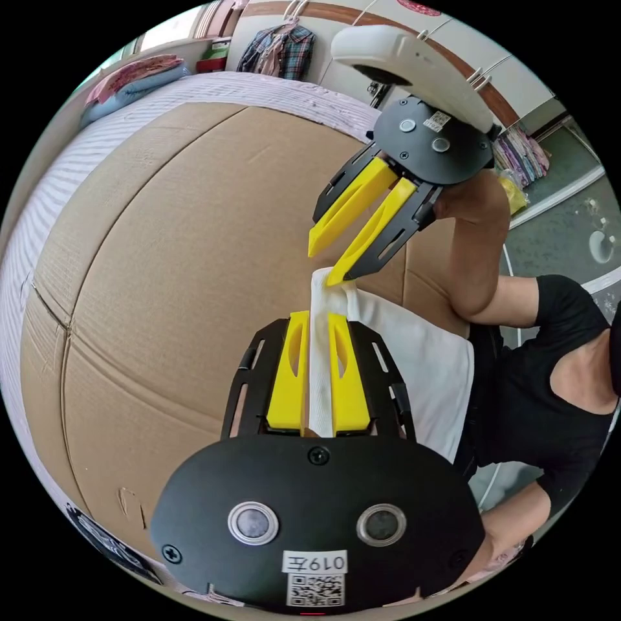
What's the camera depth reading for the surface at column 385, row 281? Reply in plain English.
=> The surface at column 385, row 281 lies at roughly 370 millimetres from the camera.
Compute the norm of the vector from the surface at column 433, row 290 to the surface at column 248, row 328. Reply in plain English.
=> The surface at column 433, row 290 and the surface at column 248, row 328 sit about 455 millimetres from each other.
Compute the depth difference, the surface at column 411, row 260 minus the surface at column 306, row 202. Reply in plain English.
=> Measured from the camera, the surface at column 411, row 260 sits behind the surface at column 306, row 202 by 61 millimetres.
How much distance separates the camera from the surface at column 268, row 319? Reply in plain English.
=> In this image, the depth of the surface at column 268, row 319 is roughly 288 millimetres.
Need depth of the surface at column 197, row 174 from the camera. Reply in plain English.
=> In this image, the depth of the surface at column 197, row 174 is roughly 288 millimetres.
Given the surface at column 433, row 290 and the surface at column 248, row 328, return the one closer to the camera. Reply in plain English.
=> Between the surface at column 248, row 328 and the surface at column 433, row 290, the nearer to the camera turns out to be the surface at column 248, row 328.
